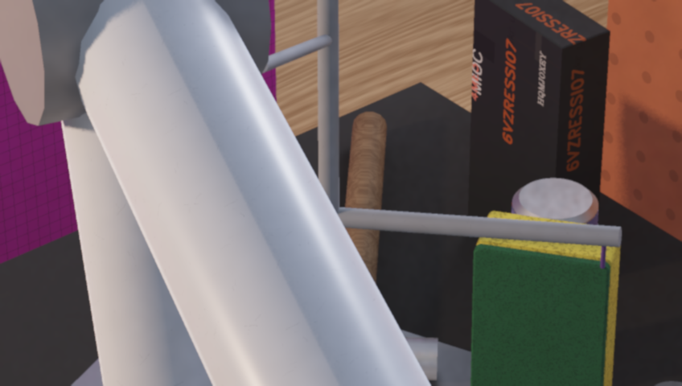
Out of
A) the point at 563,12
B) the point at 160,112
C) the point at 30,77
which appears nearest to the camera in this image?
the point at 160,112

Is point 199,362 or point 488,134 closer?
point 199,362

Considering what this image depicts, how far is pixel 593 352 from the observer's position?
1.373m

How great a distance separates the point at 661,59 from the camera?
2.053 m

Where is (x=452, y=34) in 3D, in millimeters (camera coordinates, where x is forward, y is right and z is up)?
(3222, 140, 199)

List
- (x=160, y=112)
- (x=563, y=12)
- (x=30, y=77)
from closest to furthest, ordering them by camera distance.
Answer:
1. (x=160, y=112)
2. (x=30, y=77)
3. (x=563, y=12)

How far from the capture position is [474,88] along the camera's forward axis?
172.1 cm

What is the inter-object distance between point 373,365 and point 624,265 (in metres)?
0.874

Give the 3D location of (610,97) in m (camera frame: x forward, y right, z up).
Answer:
(2.122, 0.222, 0.079)

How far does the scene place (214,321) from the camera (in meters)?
0.936

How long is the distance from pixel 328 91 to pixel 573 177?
0.400 m

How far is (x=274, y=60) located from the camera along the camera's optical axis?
1.190 meters

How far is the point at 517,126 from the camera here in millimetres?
1692

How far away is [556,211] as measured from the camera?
1.563 metres

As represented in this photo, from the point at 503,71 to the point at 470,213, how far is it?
5.23 inches

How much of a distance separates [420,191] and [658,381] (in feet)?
0.869

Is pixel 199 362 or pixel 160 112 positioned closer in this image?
pixel 160 112

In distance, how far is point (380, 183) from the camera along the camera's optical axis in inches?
70.85

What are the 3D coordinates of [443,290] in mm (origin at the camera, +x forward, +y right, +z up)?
(1728, 69, -66)

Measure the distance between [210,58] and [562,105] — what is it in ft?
2.144

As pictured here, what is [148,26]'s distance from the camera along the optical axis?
1.035 m

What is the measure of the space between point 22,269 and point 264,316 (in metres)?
0.851

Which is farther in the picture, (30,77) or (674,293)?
(674,293)
